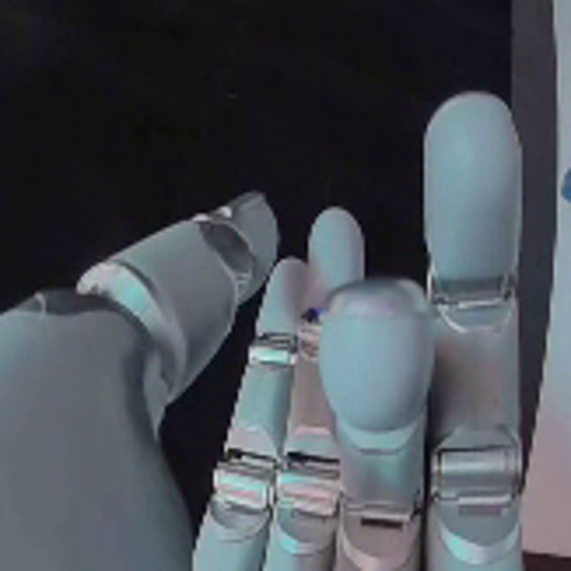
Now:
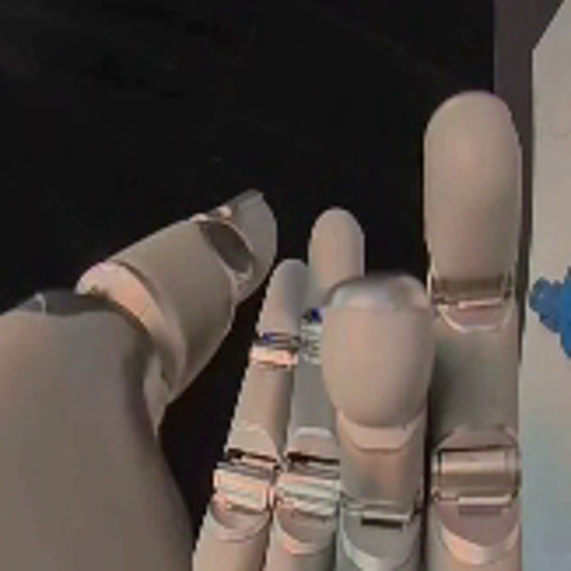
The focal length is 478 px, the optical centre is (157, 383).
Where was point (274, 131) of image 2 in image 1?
[290, 63]
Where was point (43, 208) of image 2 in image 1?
[60, 154]
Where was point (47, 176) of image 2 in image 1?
[62, 123]
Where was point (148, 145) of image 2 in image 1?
[163, 84]
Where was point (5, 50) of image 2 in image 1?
[12, 4]
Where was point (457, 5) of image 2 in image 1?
out of view
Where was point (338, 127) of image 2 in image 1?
[353, 57]
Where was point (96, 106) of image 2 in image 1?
[108, 51]
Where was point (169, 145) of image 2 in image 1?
[185, 83]
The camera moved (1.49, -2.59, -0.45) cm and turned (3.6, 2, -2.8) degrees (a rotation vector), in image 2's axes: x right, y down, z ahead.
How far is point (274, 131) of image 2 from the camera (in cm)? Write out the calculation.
In image 1: (290, 63)
Lens distortion: too large to triangulate
Estimated depth ≈ 64.6 cm
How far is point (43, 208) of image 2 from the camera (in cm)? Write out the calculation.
In image 1: (60, 154)
Lens distortion: too large to triangulate
Estimated depth ≈ 66.6 cm
